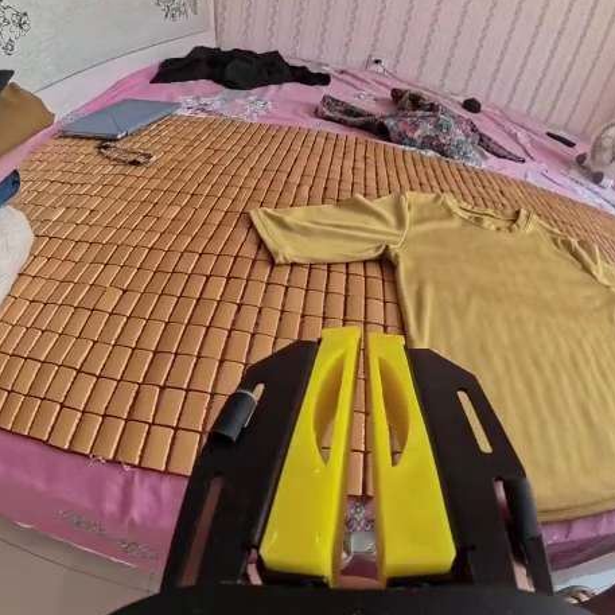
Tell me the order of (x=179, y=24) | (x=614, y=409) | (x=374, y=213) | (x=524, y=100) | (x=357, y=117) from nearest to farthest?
(x=614, y=409) → (x=374, y=213) → (x=357, y=117) → (x=179, y=24) → (x=524, y=100)

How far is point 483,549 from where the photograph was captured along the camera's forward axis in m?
0.055

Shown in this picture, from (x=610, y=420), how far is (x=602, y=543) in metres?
0.152

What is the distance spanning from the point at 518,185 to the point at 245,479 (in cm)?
100.2

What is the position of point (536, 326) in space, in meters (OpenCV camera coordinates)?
(0.310, 0.023, 0.453)

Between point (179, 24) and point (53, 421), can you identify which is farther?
point (179, 24)

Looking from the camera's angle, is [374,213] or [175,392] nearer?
[175,392]

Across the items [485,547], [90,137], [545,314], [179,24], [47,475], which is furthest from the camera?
[179,24]

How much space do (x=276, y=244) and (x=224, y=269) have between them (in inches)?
3.18

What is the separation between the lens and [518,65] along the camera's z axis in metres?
1.505

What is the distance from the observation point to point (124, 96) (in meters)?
0.983

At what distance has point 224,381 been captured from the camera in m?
0.350

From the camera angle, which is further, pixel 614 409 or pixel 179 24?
pixel 179 24

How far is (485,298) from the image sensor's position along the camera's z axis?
0.481 metres

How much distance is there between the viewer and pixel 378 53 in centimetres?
161.0

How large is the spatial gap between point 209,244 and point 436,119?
0.724 m

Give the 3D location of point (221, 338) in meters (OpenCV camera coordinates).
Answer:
(-0.089, 0.031, 0.385)

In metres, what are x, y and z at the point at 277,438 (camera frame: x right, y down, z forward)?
(-0.007, 0.029, 0.083)

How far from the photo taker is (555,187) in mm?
899

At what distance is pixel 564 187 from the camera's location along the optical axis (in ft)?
3.033

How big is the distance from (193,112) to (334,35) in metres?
1.122

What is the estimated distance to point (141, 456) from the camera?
0.291 m

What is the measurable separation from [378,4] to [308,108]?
3.283 feet
